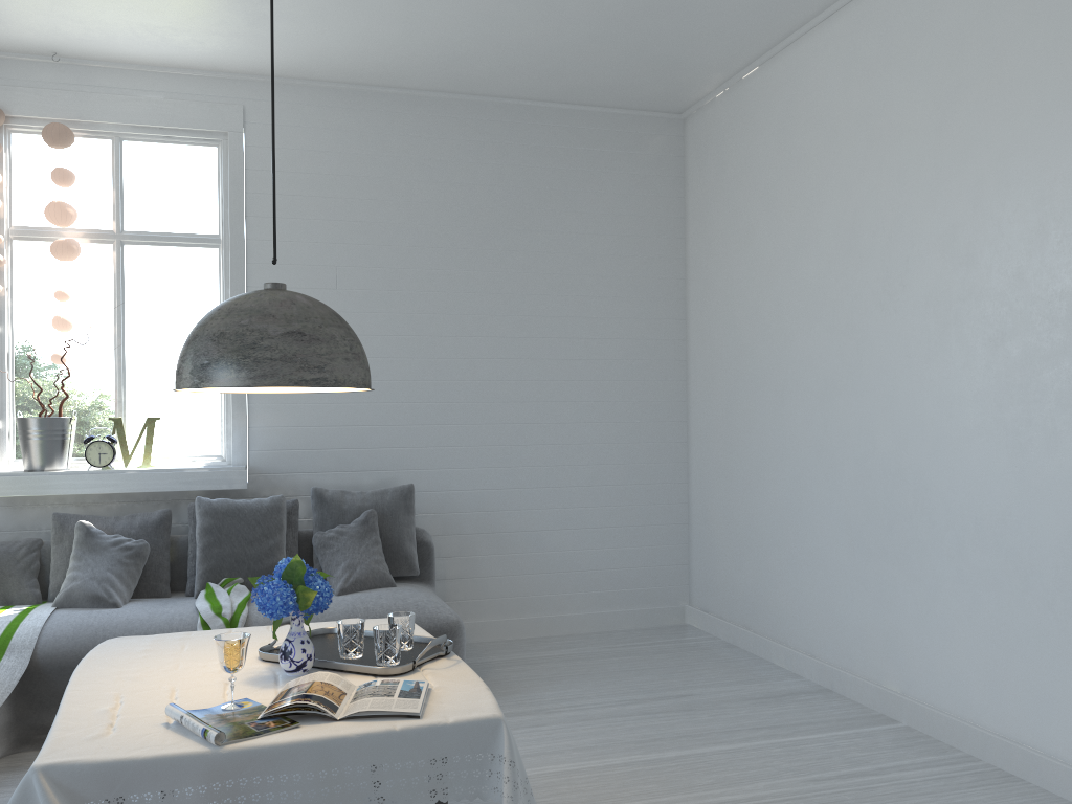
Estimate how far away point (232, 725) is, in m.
2.373
